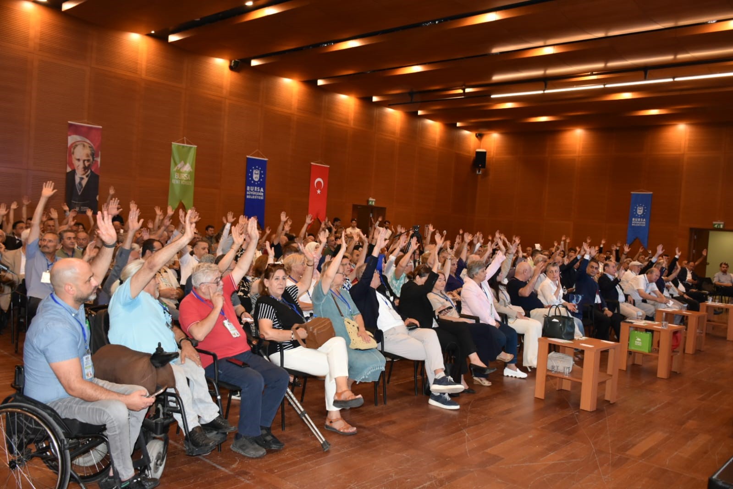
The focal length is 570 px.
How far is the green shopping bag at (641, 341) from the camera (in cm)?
659.0
